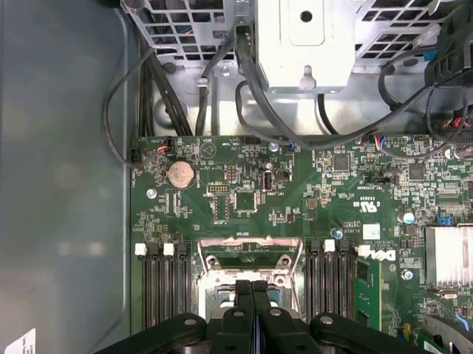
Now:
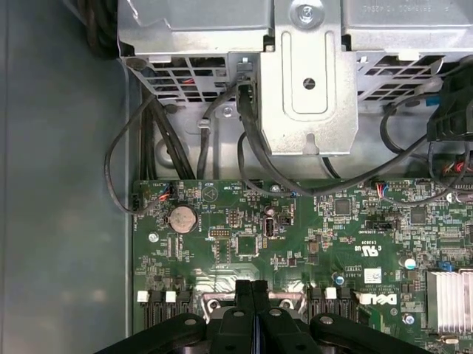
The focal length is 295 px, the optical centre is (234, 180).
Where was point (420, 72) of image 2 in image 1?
[418, 16]
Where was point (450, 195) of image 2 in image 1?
[448, 151]
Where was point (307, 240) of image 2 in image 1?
[305, 196]
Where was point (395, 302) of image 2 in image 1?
[393, 258]
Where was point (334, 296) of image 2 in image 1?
[333, 249]
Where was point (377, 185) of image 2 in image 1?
[375, 137]
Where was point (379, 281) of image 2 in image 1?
[378, 237]
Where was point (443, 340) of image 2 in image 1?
[442, 295]
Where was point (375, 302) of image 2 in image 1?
[373, 258]
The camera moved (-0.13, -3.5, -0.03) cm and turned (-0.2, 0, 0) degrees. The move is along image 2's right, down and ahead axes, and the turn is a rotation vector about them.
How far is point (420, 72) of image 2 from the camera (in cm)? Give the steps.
Match in image 1: (418, 16)
Lens distortion: small
Without the rotation = (418, 16) rotated by (0.2, 0, 0) degrees = (418, 15)
Shift in y = 15 - 72 = -57 px
Pixels from centre = 15 - 180 = -165 px
Depth = (focal length * move down - pixels from centre * move ahead) / shift = (295 * (-3.5) - (-165) * (-0.03)) / (-57) = (-1032.5 - 4.95) / (-57) = -1037.45 / (-57) = 18.2 cm
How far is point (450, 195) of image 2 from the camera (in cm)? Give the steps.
Match in image 1: (448, 151)
Lens distortion: small
Without the rotation = (448, 151) rotated by (0.2, 0, 0) degrees = (448, 150)
Shift in y = 150 - 195 = -45 px
Pixels from centre = 150 - 180 = -30 px
Depth = (focal length * move down - pixels from centre * move ahead) / shift = (295 * (-3.5) - (-30) * (-0.03)) / (-45) = (-1032.5 - 0.9) / (-45) = -1033.4 / (-45) = 23.0 cm
